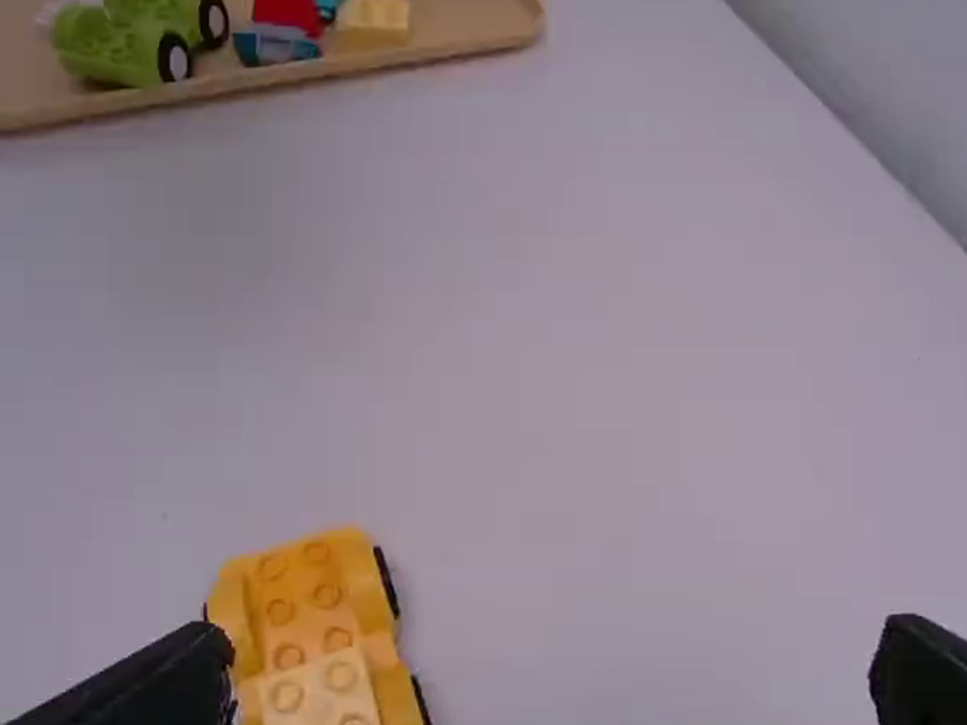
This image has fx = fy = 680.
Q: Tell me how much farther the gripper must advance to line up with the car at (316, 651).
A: 9.1 centimeters
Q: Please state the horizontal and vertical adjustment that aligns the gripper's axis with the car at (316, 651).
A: left: 7.7 centimeters, down: 9.2 centimeters
